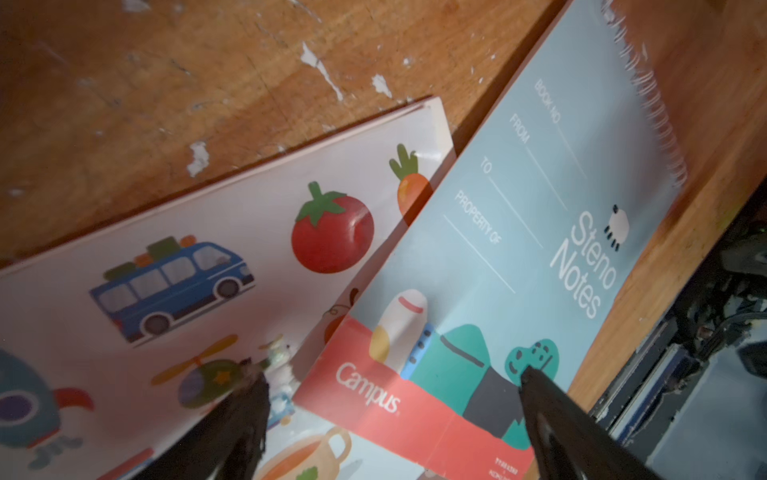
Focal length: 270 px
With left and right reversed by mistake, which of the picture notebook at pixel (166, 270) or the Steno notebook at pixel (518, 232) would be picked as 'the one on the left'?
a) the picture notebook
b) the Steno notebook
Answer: b) the Steno notebook
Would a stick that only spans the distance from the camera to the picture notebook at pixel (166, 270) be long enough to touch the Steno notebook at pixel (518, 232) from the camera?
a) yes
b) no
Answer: b) no
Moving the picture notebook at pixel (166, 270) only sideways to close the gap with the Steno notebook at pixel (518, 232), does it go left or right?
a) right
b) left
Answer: a) right
